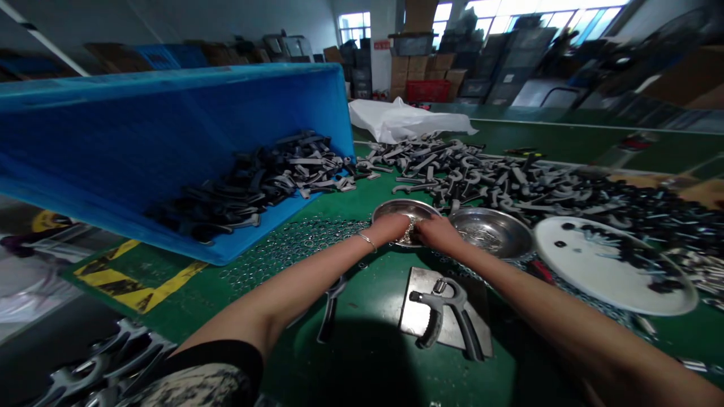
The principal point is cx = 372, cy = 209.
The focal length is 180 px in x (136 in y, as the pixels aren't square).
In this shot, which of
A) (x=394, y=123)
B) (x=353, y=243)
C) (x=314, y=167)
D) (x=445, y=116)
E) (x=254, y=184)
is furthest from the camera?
(x=445, y=116)

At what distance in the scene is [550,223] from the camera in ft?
1.53

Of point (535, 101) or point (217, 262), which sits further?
point (535, 101)

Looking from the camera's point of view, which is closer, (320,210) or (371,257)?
(371,257)

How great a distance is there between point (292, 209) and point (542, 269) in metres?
0.65

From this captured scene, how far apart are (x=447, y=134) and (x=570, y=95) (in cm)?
181.9

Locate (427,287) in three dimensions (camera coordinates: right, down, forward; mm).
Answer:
(110, 209, 355)

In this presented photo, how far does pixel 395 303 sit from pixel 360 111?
3.570ft

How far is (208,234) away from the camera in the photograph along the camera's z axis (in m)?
0.45

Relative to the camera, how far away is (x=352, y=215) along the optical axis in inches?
21.56

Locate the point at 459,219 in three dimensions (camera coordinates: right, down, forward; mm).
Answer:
(236, 32, 481)

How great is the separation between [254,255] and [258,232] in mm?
87

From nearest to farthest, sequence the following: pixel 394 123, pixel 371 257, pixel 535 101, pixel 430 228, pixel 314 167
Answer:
pixel 430 228 → pixel 371 257 → pixel 314 167 → pixel 394 123 → pixel 535 101

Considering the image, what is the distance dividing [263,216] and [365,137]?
96.5cm

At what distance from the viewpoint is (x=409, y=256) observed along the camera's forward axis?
1.405 feet

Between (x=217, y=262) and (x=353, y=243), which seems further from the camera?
(x=217, y=262)

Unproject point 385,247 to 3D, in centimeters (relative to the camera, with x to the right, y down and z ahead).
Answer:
(3.2, 12.7, 44.4)

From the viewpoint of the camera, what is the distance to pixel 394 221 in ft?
1.21

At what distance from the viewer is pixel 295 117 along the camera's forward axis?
0.57 metres

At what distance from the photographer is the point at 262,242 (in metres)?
0.47

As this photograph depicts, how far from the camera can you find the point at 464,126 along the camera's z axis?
2.832ft

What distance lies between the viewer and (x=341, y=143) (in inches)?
25.69

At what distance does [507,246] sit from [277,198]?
0.66m
